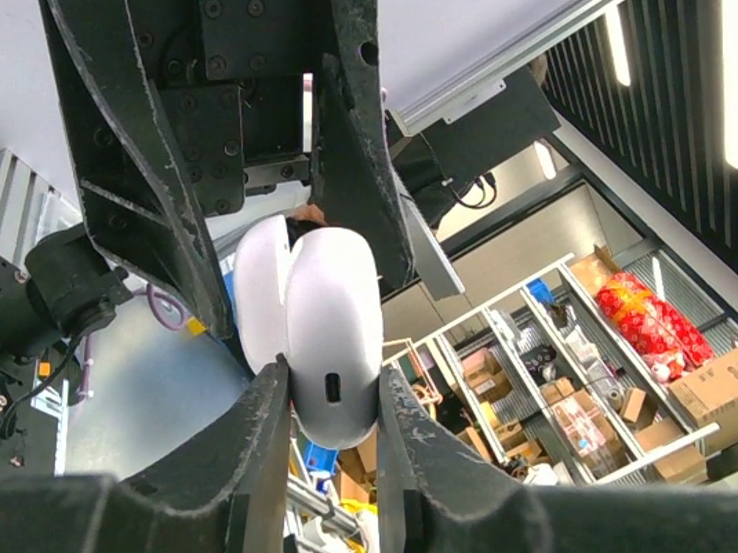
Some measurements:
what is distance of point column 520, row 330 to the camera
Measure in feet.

about 14.2 ft

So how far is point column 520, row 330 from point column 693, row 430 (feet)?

about 4.2 ft

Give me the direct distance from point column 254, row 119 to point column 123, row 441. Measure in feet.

about 1.7 ft

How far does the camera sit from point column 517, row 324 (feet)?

about 14.5 ft

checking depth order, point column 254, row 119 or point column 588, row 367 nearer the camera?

point column 254, row 119

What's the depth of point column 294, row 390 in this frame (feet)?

about 0.4 ft

